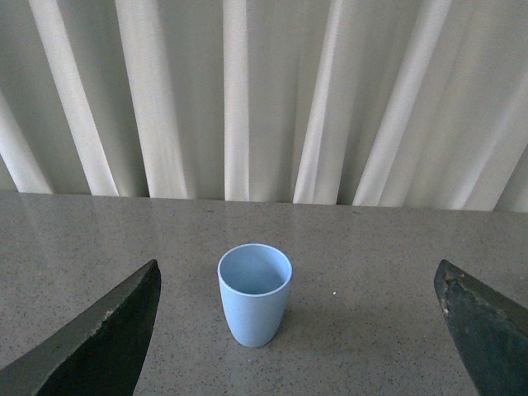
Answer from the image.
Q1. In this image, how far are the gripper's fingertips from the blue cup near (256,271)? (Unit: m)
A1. 0.297 m

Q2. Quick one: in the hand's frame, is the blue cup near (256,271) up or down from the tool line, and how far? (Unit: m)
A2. down: 0.198 m

